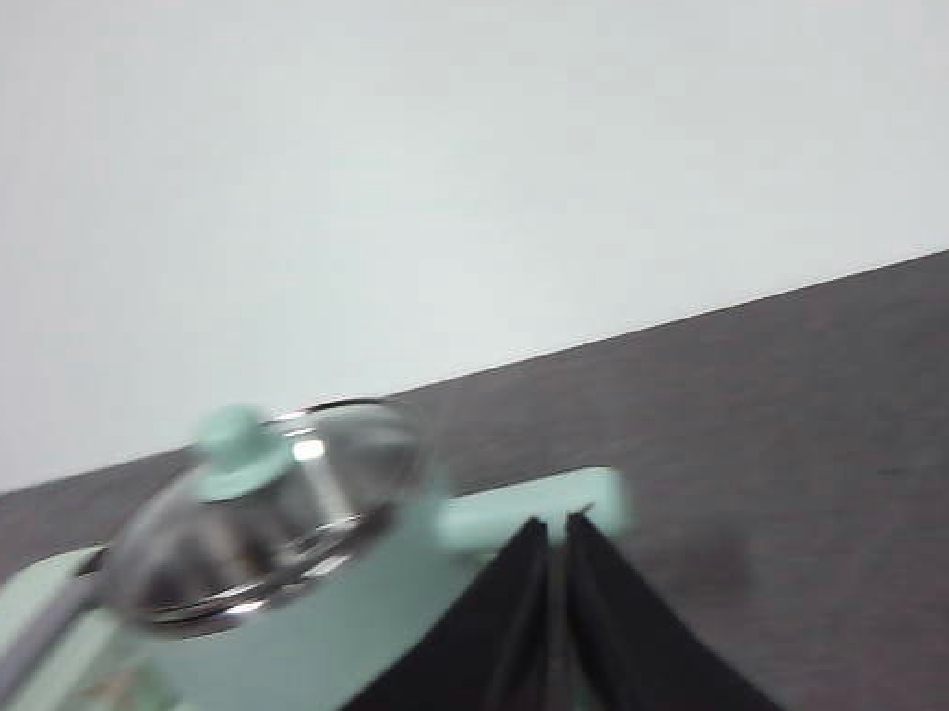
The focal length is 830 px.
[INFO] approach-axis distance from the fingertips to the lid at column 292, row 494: 215mm
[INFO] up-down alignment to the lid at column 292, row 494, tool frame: down: 123mm
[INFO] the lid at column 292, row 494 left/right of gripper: left
